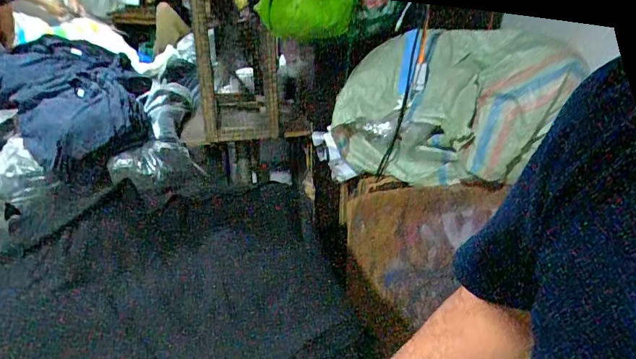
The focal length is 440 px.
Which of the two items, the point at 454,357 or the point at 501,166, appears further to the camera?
the point at 501,166

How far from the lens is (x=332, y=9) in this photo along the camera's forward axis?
1.18 m

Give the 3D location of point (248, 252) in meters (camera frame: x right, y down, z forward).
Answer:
(-0.211, 0.222, 1.354)

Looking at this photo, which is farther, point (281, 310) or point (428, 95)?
point (281, 310)

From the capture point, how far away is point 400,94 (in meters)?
1.18

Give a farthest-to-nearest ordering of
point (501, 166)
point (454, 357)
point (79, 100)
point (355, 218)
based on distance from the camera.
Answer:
point (79, 100) → point (355, 218) → point (501, 166) → point (454, 357)

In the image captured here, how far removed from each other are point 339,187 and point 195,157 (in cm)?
48.5

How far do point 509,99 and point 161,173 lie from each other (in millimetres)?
997

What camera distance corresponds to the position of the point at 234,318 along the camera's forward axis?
134.7 cm

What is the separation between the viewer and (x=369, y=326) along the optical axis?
54.56 inches

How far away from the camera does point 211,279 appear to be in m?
1.25

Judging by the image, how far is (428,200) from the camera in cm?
128.3

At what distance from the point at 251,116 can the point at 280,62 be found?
2.101 feet

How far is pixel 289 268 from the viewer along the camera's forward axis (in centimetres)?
141.5

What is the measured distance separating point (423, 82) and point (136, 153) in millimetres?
851

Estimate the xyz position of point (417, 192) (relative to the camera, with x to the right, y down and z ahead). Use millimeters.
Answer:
(285, 38, 1271)

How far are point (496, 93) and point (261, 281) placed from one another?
2.803ft

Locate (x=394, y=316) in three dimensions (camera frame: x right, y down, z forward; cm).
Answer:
(24.0, 43.1, 139.2)

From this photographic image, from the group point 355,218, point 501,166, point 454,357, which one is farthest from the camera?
point 355,218

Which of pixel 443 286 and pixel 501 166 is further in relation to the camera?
pixel 443 286

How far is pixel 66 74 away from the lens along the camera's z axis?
1368 millimetres

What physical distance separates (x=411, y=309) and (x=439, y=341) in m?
0.94

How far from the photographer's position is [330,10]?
1.19 meters
